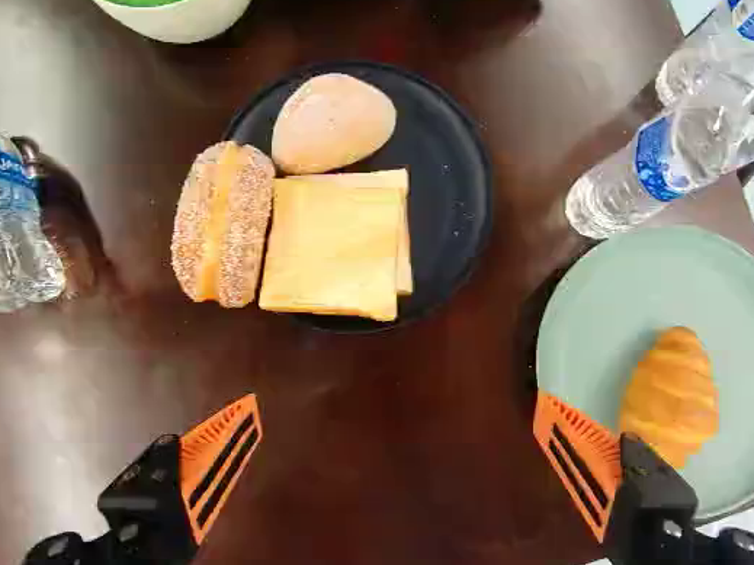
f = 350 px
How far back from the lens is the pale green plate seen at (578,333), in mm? Close to 311mm.
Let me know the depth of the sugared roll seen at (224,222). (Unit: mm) Around 250mm.
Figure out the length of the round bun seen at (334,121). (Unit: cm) Roughly 10.7cm at its longest.
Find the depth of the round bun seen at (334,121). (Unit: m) 0.279m or so.
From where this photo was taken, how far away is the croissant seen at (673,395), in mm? Roughly 276mm.
